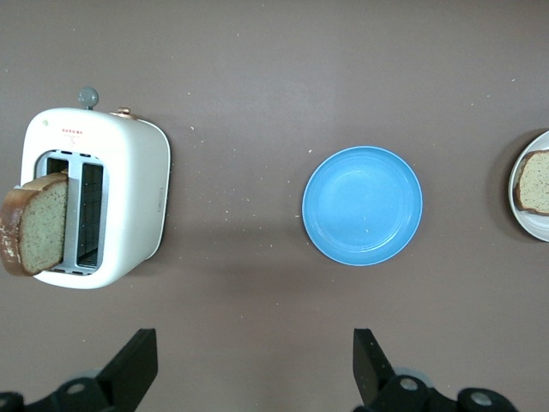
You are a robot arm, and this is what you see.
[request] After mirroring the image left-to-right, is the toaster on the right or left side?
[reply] right
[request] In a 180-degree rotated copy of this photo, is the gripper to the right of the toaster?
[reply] no
